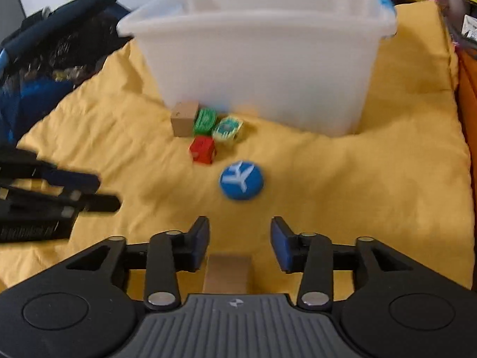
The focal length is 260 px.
What's the minimum gripper opening that fits around the red cube seen at column 203, row 151? Answer in a sentence.
To grasp the red cube seen at column 203, row 151, the gripper must open about 2.4 cm.
what is distance of the white bin seen at column 285, row 49 to the camera
Answer in a sentence.
The z-distance from the camera to the white bin seen at column 285, row 49 is 19.8 cm.
What's the z-distance of the red cube seen at column 203, row 151 from the camera? Answer in a sentence.
By my estimate, the red cube seen at column 203, row 151 is 24.1 cm from the camera.
